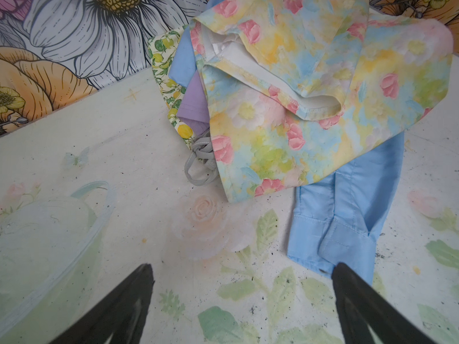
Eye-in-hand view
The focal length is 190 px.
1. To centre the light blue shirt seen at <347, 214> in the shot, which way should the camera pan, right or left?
right
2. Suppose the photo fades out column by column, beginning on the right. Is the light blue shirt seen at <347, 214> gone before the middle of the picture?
yes
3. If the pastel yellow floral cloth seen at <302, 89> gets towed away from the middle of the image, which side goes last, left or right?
left
